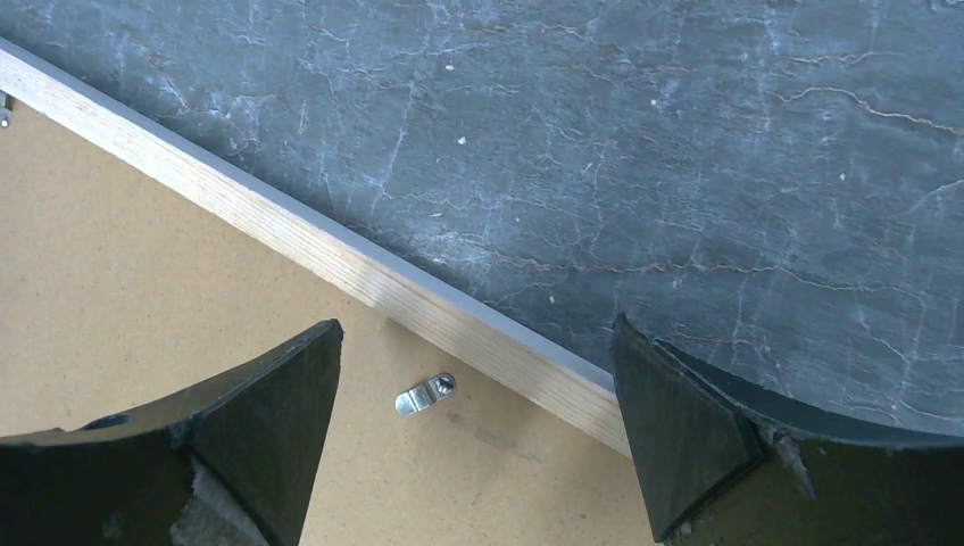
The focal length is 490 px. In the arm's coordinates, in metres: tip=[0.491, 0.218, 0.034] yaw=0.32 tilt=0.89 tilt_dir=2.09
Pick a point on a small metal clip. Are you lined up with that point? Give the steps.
Small metal clip: at (433, 389)
Where the gripper would land, going straight down: (484, 325)
Gap right in the image ≈ -0.022 m
Gap up in the image ≈ -0.025 m
Image right, in the arm's axes = (cos(yaw), sin(yaw)) = (cos(0.32), sin(0.32)) = (0.949, 0.315)
Image up, in the arm's axes = (-sin(yaw), cos(yaw)) = (-0.315, 0.949)
Move = gap right · image right + gap up · image up = -0.022 · (0.949, 0.315) + (-0.025) · (-0.315, 0.949) = (-0.013, -0.031) m
New position = tip + move = (0.491, 0.218) + (-0.013, -0.031) = (0.478, 0.187) m
Length of the move = √((-0.013)² + (-0.031)²) = 0.034 m
Lined up (within 0.02 m)? 0.034 ≥ 0.02, so no
